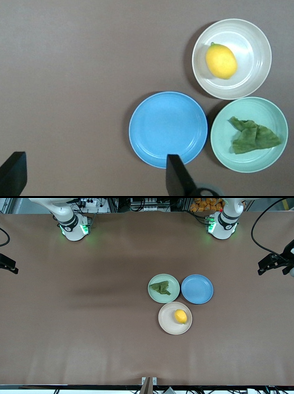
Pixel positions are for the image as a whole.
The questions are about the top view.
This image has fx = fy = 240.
**From this photo, how wide is the lemon at (220, 61)? Answer in metres. A rough figure will do.**
0.08

**Could you estimate how far the mint plate at (275, 117) is from the camera? Answer in metres. A rough figure will do.**
0.59

**How far off is the mint plate at (275, 117) from the lettuce at (252, 136)? Answer in metres. A rough figure will do.**
0.08

**depth from camera for the beige plate at (254, 51)
Answer in metres. A rough figure will do.**
0.58

